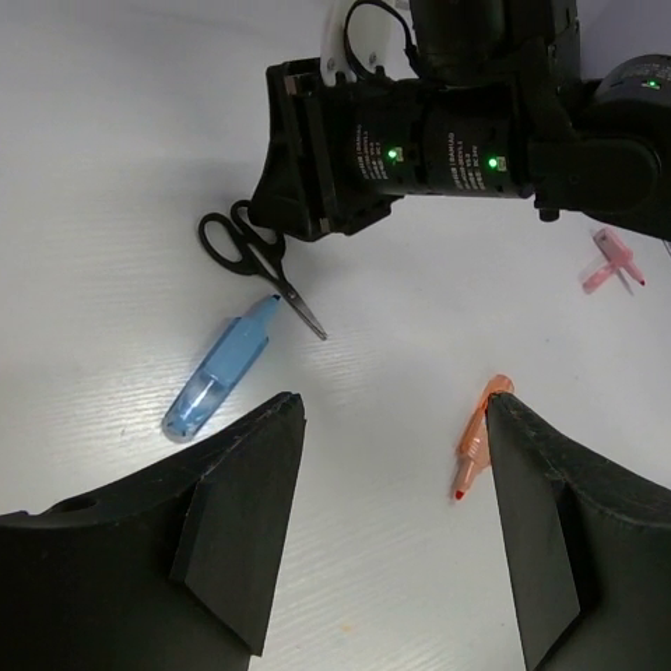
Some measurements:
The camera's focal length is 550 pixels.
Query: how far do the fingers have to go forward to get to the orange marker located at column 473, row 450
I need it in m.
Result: It's 0.112 meters.
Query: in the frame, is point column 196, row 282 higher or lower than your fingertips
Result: In the frame, point column 196, row 282 appears higher than the fingertips.
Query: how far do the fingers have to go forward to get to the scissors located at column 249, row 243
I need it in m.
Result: It's 0.216 meters.
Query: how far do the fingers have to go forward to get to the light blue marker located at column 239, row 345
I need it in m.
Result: It's 0.132 meters.
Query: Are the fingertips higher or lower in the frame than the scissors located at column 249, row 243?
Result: In the frame, the fingertips appear lower than the scissors located at column 249, row 243.
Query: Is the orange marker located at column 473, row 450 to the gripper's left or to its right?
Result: For the orange marker located at column 473, row 450, it's right.
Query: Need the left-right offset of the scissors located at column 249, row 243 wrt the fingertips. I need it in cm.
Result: Around 10.9 centimeters left.
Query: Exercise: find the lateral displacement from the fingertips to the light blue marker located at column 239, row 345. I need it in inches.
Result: Something like 4.0 inches left.
